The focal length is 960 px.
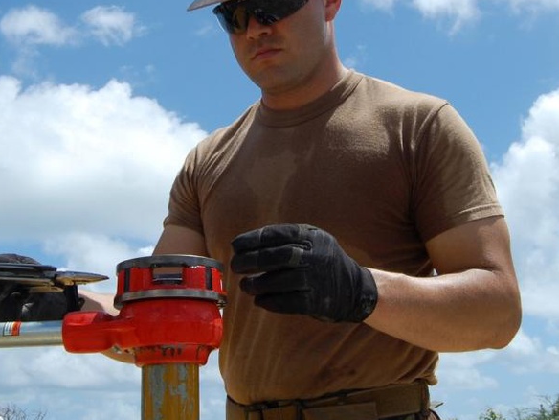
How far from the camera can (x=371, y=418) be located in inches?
92.4

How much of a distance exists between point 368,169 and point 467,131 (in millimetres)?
280

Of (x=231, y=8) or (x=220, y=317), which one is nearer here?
(x=220, y=317)

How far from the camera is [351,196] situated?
2.46 metres

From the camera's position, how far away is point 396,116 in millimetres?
2525

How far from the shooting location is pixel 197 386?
5.50 ft

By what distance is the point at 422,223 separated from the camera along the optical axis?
2.46m

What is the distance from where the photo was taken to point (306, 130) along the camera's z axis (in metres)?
2.65

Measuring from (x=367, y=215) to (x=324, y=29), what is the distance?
1.92 ft

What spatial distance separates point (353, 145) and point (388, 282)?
0.62 meters

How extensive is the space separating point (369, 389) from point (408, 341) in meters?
0.26

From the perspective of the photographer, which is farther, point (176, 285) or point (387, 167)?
point (387, 167)

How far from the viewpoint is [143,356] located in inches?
65.8

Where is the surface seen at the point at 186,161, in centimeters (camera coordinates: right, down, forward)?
(-30, -15, 307)

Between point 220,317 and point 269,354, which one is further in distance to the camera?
point 269,354

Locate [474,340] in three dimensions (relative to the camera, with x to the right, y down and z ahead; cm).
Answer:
(46, 31, 224)

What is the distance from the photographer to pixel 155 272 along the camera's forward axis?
1.69 m

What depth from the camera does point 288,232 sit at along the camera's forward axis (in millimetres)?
1695

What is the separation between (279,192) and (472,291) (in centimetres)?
63

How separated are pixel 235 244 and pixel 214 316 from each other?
13 cm

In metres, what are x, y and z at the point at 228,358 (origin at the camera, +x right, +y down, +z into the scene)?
(-0.14, 0.41, 2.67)
